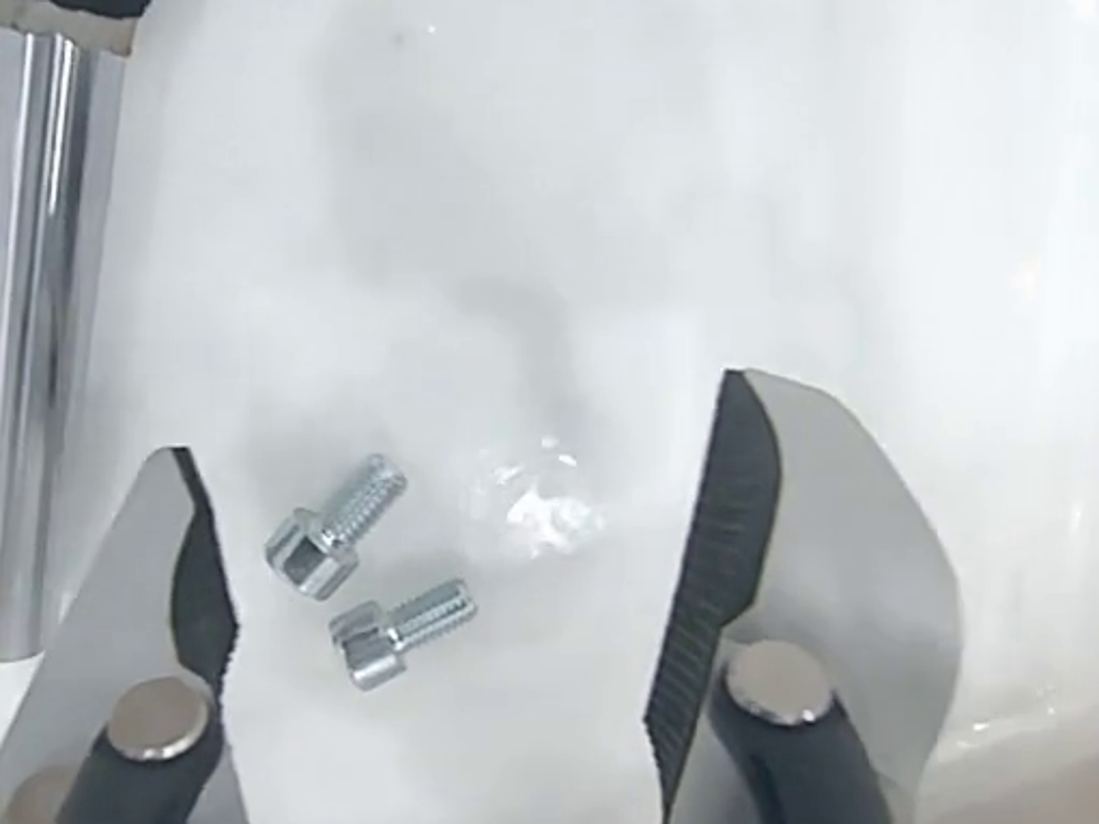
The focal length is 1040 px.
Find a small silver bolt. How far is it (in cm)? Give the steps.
Position in the image: (377, 642)
Edges: (345, 657), (472, 593)
Span in pixels = sqrt((472 - 345)^2 + (657 - 593)^2) = 142 px
Real span ≈ 2.3 cm
Distance from the camera = focal length * real span / span in pixels = 1040 * 2.3 / 142 = 16.8 cm
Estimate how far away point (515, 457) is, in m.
0.160
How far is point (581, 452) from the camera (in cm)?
16.0
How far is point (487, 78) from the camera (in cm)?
13.4
